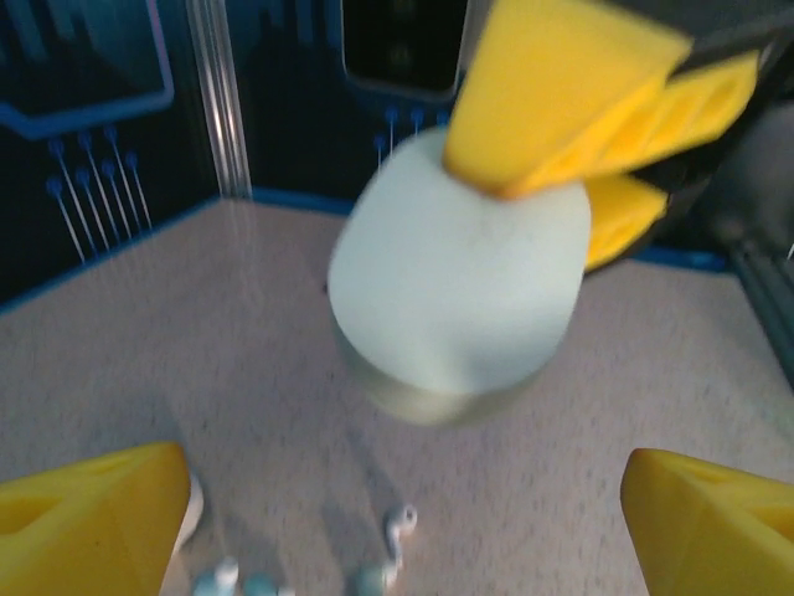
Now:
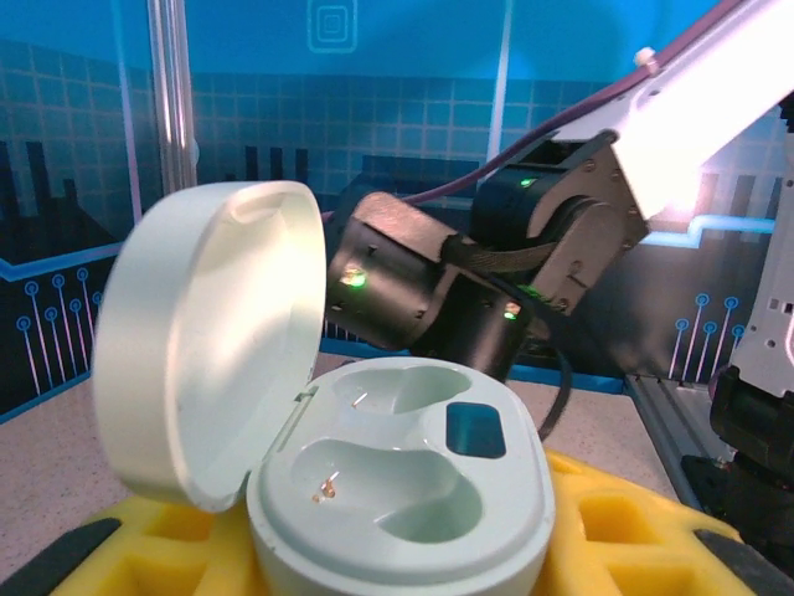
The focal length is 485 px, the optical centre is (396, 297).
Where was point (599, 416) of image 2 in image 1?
[696, 299]
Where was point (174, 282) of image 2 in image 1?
moved
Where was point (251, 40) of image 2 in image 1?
out of view
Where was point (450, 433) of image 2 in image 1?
moved
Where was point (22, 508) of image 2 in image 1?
[65, 374]
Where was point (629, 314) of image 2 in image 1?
[748, 178]
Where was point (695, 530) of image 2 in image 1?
moved
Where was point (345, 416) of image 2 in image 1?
moved
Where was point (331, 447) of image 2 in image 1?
moved
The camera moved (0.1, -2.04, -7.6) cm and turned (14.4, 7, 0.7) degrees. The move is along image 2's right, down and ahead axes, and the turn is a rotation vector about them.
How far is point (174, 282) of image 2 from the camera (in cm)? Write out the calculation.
Same point in image 1: it moved, so can't triangulate
Depth by eye ~ 4.5 cm
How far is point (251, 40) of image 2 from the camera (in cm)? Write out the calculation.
Same point in image 1: out of view, so can't triangulate
Depth by eye ~ 71.5 cm
